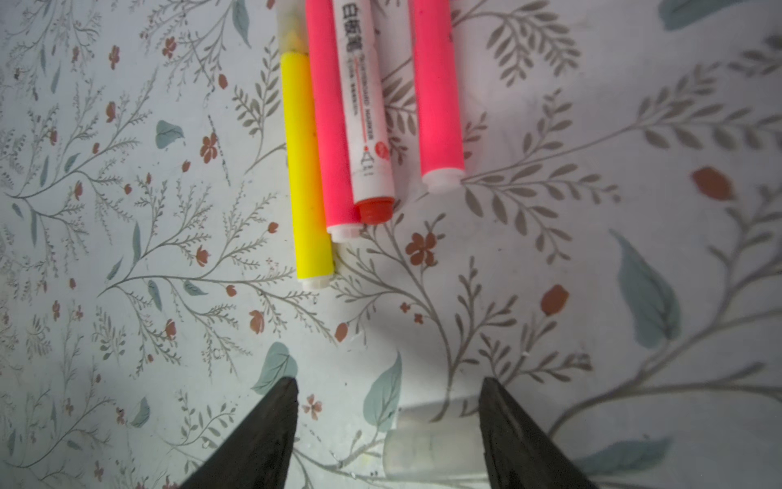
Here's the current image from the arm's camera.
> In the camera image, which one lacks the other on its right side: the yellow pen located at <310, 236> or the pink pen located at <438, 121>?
the pink pen
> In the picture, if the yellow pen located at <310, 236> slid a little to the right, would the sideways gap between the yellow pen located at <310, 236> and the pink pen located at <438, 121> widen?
no
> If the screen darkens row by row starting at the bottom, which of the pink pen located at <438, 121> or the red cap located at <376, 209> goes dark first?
the red cap
